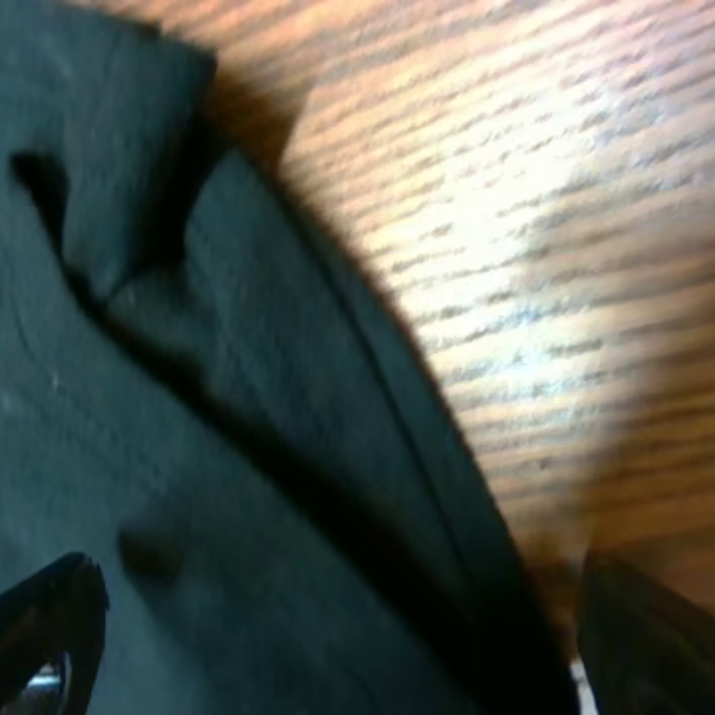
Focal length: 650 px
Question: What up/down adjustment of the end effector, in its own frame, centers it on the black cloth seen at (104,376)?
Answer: 1.8 cm up

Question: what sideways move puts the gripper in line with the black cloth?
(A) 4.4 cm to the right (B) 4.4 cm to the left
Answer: B

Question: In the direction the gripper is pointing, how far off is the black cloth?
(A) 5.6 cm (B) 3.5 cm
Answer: B

